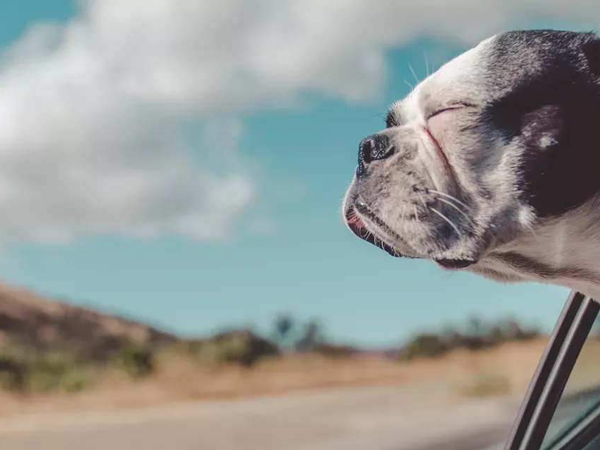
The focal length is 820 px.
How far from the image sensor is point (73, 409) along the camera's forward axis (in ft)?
46.0

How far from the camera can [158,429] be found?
1187cm

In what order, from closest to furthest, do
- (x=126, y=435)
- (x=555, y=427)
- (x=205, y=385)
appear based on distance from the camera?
1. (x=555, y=427)
2. (x=126, y=435)
3. (x=205, y=385)

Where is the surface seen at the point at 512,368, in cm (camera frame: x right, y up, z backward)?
(90, -61, -348)

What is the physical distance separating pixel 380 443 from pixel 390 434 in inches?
32.3

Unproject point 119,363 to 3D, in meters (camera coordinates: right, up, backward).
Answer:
(-3.59, -2.74, -16.25)

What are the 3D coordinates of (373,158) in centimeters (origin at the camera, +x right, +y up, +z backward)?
(13, 12, -143)

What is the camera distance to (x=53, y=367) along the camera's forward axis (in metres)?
15.7

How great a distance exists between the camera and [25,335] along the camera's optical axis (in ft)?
68.4

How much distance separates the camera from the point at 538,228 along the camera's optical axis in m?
1.30

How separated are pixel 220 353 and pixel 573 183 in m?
14.3

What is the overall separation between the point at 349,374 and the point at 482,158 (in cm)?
1357

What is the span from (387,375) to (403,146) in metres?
13.8

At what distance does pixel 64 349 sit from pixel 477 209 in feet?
62.1

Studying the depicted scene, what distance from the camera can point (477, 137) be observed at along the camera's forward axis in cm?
131

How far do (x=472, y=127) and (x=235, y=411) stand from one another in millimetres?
12196

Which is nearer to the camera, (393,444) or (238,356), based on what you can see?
(393,444)

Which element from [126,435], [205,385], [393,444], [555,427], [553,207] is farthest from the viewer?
[205,385]

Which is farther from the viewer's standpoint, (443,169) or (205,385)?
(205,385)

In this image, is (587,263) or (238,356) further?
(238,356)

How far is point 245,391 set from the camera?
14433mm

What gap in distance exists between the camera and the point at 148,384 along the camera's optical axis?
15.2m

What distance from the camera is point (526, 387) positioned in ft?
5.65
